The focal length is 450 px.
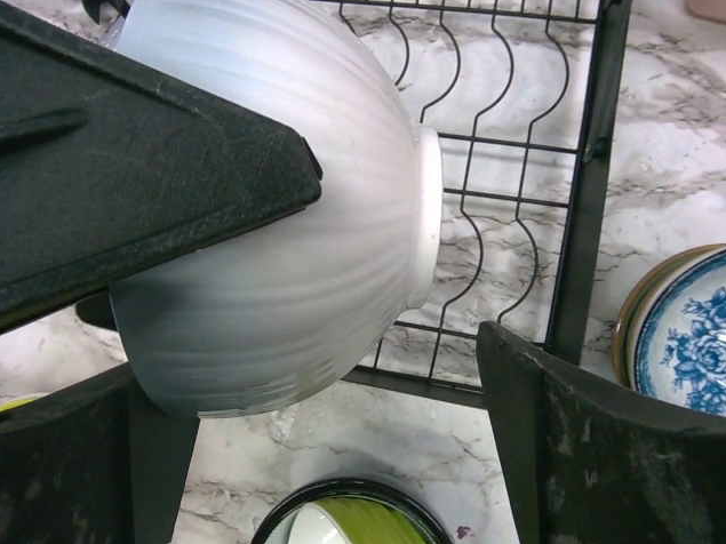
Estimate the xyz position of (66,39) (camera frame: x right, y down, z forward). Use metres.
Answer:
(-0.042, -0.033, 0.064)

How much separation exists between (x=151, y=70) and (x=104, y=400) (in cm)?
6.1

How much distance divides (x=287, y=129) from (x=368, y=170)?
0.023m

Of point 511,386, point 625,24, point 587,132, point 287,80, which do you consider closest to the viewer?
point 287,80

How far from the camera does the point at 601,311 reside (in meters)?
0.295

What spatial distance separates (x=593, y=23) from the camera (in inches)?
12.31

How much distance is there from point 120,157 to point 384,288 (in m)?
0.058

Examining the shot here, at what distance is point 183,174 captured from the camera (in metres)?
0.069

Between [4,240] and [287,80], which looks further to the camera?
[287,80]

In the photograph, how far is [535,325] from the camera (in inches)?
11.80

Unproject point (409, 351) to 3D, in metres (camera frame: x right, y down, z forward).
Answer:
(0.032, 0.055, 0.309)

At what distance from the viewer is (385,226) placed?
0.314 ft

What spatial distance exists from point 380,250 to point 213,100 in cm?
4.4

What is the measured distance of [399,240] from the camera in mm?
101

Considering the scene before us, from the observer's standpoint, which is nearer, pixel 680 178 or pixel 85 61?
pixel 85 61

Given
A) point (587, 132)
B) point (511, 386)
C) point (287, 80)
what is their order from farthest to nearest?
point (587, 132) > point (511, 386) > point (287, 80)

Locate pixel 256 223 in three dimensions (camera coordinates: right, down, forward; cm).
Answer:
(-1.7, -0.8, 7.2)

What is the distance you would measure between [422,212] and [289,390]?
0.169ft

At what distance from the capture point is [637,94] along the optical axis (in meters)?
0.306

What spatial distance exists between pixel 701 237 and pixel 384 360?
0.227 meters

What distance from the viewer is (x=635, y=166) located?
0.302 m

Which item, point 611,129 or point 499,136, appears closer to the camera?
point 611,129

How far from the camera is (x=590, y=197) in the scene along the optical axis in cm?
25.7
